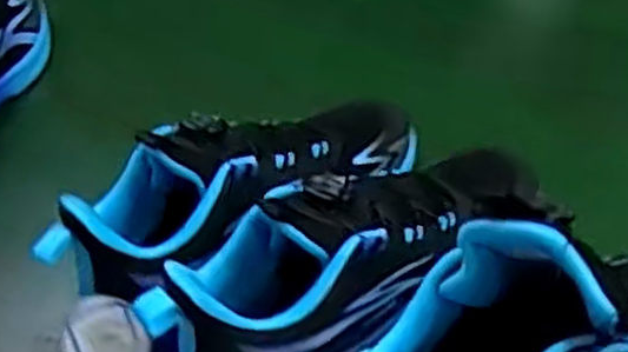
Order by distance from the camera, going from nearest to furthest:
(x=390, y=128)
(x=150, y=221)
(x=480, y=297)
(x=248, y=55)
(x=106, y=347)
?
(x=480, y=297) → (x=106, y=347) → (x=150, y=221) → (x=390, y=128) → (x=248, y=55)

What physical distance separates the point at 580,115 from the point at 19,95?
1.682 feet

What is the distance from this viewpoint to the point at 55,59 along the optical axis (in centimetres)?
82.8

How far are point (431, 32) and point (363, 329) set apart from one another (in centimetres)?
50.0

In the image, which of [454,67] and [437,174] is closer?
[437,174]

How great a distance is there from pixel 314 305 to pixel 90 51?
1.575ft

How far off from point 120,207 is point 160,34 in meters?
0.401

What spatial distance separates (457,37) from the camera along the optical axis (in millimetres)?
926

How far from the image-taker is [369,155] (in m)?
0.621

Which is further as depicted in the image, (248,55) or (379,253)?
(248,55)

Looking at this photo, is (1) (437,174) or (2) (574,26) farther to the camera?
(2) (574,26)

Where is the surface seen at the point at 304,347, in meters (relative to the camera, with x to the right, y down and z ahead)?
(-0.005, 0.087, 0.471)

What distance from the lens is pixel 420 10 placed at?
94.8 cm

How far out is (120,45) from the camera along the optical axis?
0.883 metres

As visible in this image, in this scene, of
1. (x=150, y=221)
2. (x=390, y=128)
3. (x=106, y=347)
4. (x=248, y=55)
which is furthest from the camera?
(x=248, y=55)

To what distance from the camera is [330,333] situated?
479mm

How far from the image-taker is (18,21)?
0.777m

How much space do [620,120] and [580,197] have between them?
91mm

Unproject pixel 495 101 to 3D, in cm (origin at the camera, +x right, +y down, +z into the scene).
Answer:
(16.9, -7.0, 88.2)

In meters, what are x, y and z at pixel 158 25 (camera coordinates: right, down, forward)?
(-0.160, -0.155, 0.931)

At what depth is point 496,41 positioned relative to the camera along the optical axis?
924 millimetres

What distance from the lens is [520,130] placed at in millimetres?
869

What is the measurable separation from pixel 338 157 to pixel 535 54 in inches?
15.07
